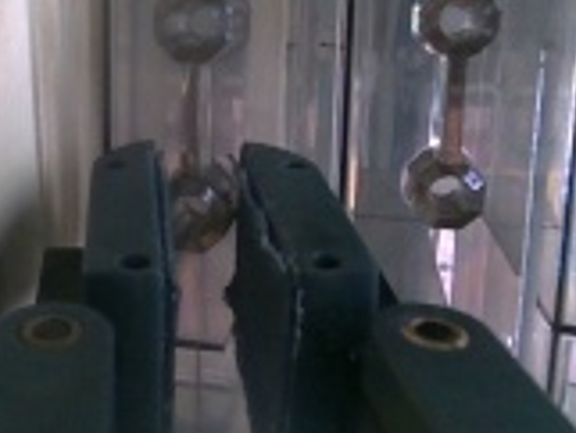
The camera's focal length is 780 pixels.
In this picture, how far from the camera is the drawer knob near (198, 202)?
[A] 22 millimeters
[B] 105 millimeters
[C] 37 millimeters
[D] 62 millimeters
B
How distant is the drawer knob near (198, 202) from the point at (295, 363)?
[A] 34 millimeters
[B] 8 millimeters
[C] 71 millimeters
[D] 16 millimeters
A
What distance is there between the point at (159, 44) and the point at (420, 370)?
[A] 55 millimeters
[B] 112 millimeters
[C] 27 millimeters
[D] 14 millimeters
A
Is the distance from the camera to the point at (334, 427) smaller than the distance from the camera to the point at (448, 245)?
[A] No
[B] Yes
B
Okay, the point at (420, 370) versus the point at (327, 141): which one's closer to the camera?
[A] the point at (420, 370)
[B] the point at (327, 141)
A
